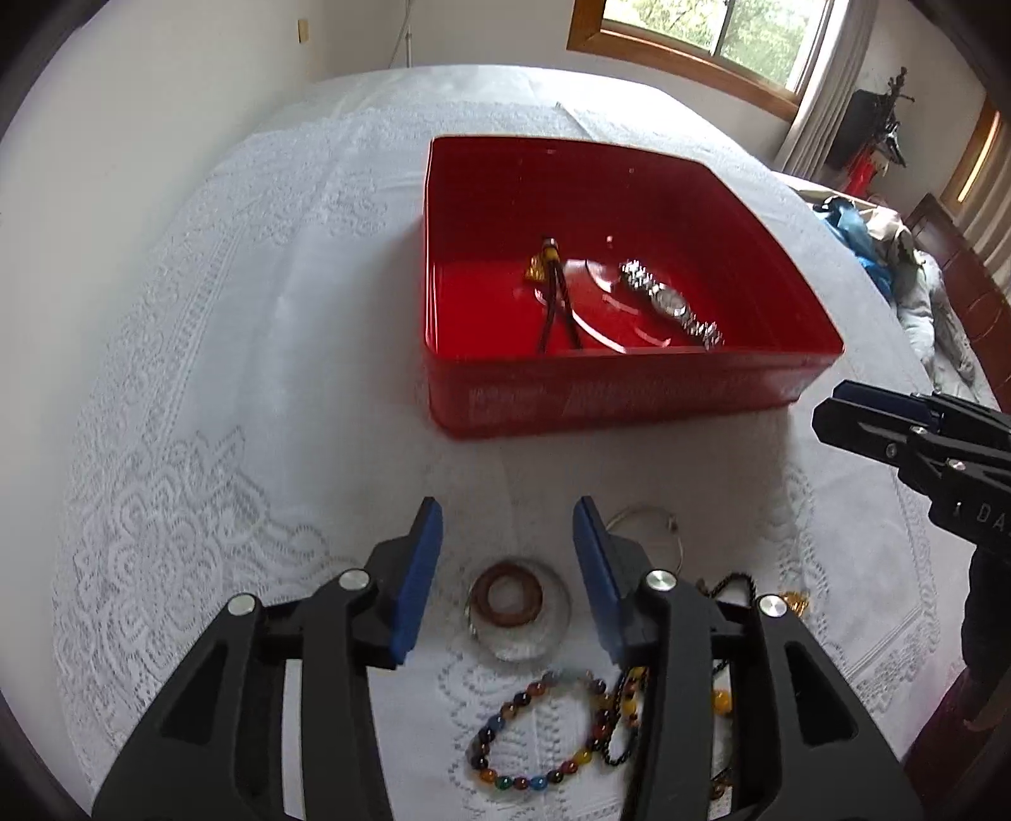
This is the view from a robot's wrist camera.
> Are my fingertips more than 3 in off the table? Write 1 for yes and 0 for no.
0
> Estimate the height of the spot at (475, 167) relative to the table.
Its height is 1.7 in.
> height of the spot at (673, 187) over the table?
Its height is 1.4 in.
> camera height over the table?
It's 7.1 in up.
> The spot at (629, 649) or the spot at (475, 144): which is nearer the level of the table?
It's the spot at (475, 144).
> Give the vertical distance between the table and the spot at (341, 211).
Its height is 0.0 in.
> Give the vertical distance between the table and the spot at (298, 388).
Its height is 0.0 in.
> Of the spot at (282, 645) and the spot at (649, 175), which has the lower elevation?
The spot at (649, 175) is lower.
